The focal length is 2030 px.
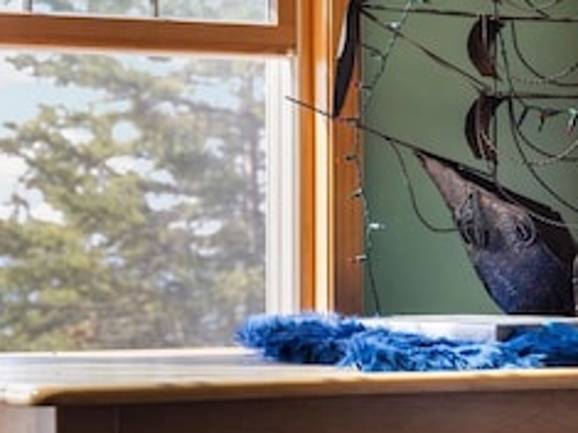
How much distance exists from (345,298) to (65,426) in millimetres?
1447

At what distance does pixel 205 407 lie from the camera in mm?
2641

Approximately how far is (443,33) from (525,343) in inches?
48.5

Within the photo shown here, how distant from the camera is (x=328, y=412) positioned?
2.73 metres

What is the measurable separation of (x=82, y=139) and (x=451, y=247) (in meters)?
0.77

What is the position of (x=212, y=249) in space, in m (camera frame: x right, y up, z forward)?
(-0.15, -0.07, 4.03)

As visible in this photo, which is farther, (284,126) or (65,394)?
(284,126)

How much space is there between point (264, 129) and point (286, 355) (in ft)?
3.36

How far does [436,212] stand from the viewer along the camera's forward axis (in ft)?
13.3

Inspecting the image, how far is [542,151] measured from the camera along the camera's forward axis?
411 centimetres

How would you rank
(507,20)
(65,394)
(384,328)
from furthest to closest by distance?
(507,20) → (384,328) → (65,394)

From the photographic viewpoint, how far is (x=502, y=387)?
9.16 feet

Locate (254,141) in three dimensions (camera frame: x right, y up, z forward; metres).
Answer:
(-0.07, 0.15, 4.05)

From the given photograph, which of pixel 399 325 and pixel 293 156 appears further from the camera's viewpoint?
pixel 293 156

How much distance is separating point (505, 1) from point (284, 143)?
1.71 feet

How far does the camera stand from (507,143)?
13.5 feet

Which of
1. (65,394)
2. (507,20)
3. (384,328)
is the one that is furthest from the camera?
(507,20)

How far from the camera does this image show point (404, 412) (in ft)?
9.09

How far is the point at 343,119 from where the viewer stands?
3903 mm

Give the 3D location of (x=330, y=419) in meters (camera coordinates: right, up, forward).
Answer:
(0.06, -0.27, 2.73)

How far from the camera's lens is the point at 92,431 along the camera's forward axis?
255 cm

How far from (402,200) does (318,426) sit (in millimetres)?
1351

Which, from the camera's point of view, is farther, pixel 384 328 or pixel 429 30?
pixel 429 30
